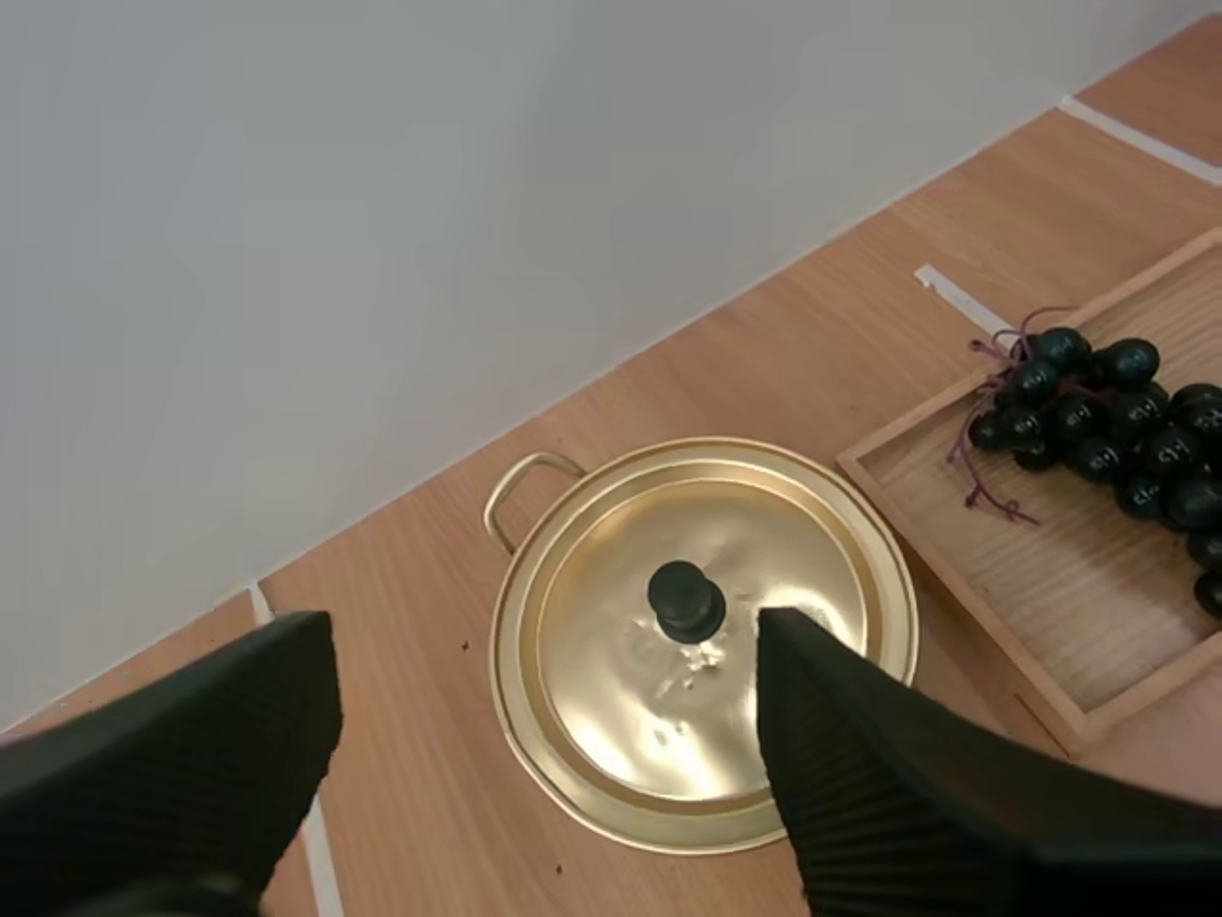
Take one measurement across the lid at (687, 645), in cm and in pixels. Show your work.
Actual span ≈ 16.8 cm
Edge pixels: (556, 802), (831, 474)
Apparent span = √((831 − 556)² + (802 − 474)²) = 428 px
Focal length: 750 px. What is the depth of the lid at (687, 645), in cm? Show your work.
Depth = focal length × actual span ÷ apparent span = 750 × 16.8 ÷ 428 = 29.4 cm
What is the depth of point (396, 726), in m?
0.385
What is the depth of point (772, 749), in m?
0.105
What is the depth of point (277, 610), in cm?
44.6
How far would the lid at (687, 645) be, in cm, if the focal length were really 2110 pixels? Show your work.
Depth = focal length × actual span ÷ apparent span = 2110 × 16.8 ÷ 428 = 82.8 cm
